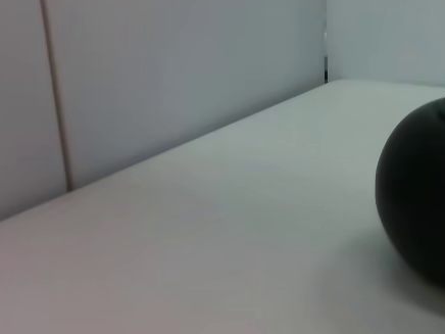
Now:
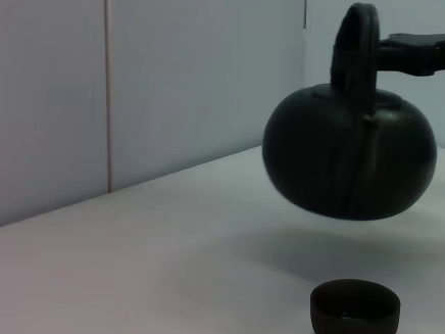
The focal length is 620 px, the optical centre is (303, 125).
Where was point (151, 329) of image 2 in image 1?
out of view
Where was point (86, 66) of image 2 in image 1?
[10, 20]
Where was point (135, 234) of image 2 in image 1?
[88, 268]
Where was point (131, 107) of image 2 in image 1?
[88, 73]
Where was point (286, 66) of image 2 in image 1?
[301, 3]
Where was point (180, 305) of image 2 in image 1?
out of view
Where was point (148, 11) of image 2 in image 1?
out of view
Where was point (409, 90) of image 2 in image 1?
out of view
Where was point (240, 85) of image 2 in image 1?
[242, 31]
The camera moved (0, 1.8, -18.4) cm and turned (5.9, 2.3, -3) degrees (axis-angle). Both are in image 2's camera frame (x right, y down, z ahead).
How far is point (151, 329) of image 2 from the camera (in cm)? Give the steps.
In image 1: out of view, so can't triangulate
Depth ~ 37.4 cm
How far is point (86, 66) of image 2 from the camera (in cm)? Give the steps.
In image 1: (10, 20)
Lens distortion: small
With the camera's turn undone = (10, 20) rotated by (-5.9, -2.3, 3) degrees = (-13, 67)
Parallax in x = -13 - 86 = -99 px
Pixels from centre = -13 - 303 = -316 px
Depth = (focal length * move right - pixels from centre * move ahead) / parallax = (620 * 0 - (-316) * (-18.4)) / (-99) = (0 - 5814.4) / (-99) = -5814.4 / (-99) = 58.7 cm
